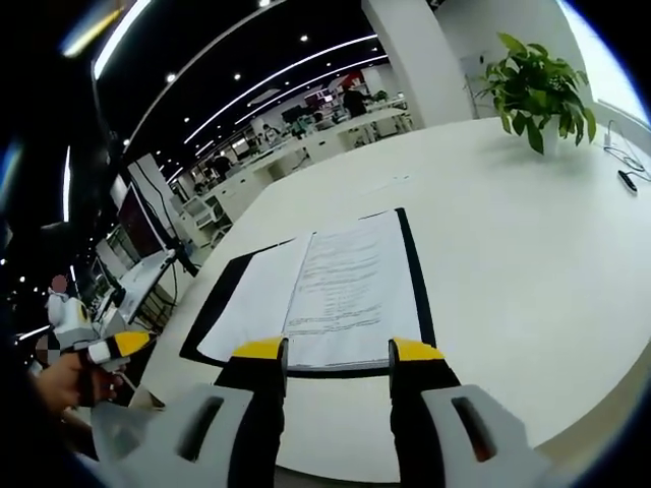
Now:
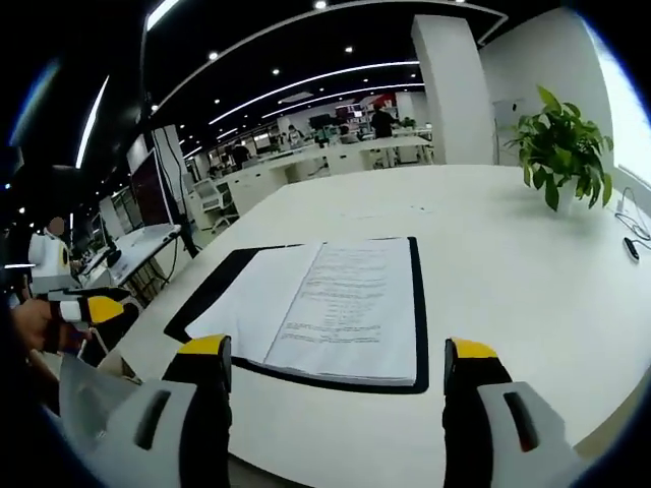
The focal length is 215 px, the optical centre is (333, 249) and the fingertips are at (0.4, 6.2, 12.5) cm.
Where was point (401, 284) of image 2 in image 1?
[394, 257]
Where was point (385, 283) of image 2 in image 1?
[378, 260]
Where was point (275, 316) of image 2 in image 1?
[277, 317]
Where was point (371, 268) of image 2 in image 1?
[363, 248]
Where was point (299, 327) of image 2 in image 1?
[301, 322]
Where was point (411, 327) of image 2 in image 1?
[410, 299]
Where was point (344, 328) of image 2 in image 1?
[343, 315]
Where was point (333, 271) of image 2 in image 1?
[326, 259]
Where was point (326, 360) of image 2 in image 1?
[330, 350]
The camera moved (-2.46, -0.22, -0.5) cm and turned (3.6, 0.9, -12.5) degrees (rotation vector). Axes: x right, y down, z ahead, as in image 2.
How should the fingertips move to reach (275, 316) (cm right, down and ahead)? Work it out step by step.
Match in image 1: (277, 317)
Lens distortion: small
Corrected for the turn = (277, 317) rotated by (-3.6, -0.9, 12.5) degrees = (257, 318)
Disparity in x = 257 - 275 = -18 px
Pixels from centre = 257 - 333 = -76 px
Depth = (focal length * move right - pixels from centre * move ahead) / disparity = (215 * (-2.46) - (-76) * (-0.5)) / (-18) = (-528.9 - 38) / (-18) = -566.9 / (-18) = 31.5 cm
Right of the camera ≈ -9.1 cm
Down from the camera ≈ 10.4 cm
From the fingertips = (right, down, depth) - fingertips = (-9.1, 10.4, 31.5) - (0.4, 6.2, 12.5) = (-9.5, 4.2, 19.0) cm
Would closing now pinch that exact spot? no
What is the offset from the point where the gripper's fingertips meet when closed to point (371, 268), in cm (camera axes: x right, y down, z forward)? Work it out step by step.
Match in image 1: (363, 248)
Lens distortion: too large to triangulate
Estimated depth ≈ 36.0 cm
Right of the camera ≈ 6.5 cm
Down from the camera ≈ 3.3 cm
From the fingertips = (right, down, depth) - fingertips = (6.5, 3.3, 36.0) - (0.4, 6.2, 12.5) = (6.1, -2.9, 23.5) cm
Would closing now pinch that exact spot? no
